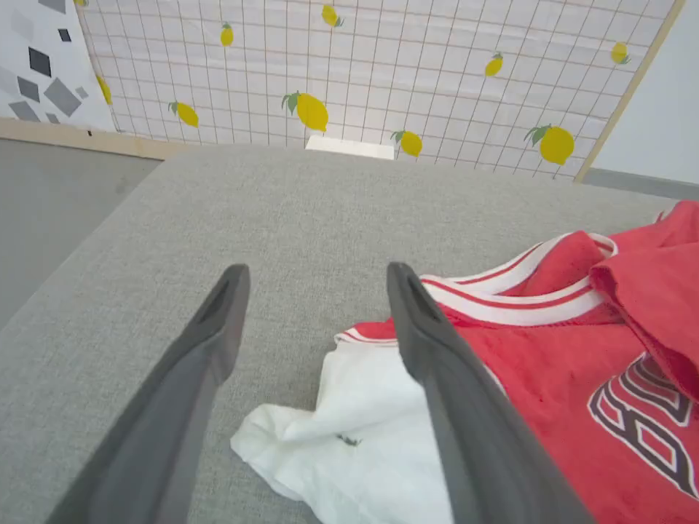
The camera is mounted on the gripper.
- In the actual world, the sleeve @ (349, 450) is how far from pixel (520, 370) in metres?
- ~0.095 m
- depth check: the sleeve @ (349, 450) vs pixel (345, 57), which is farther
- pixel (345, 57)
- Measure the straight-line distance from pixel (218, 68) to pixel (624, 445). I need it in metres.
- ~0.939 m
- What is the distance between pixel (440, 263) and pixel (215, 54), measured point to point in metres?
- ~0.788 m
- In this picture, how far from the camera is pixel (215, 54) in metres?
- ~0.775 m
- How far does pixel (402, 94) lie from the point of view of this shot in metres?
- ~0.818 m
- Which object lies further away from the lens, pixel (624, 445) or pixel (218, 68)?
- pixel (218, 68)
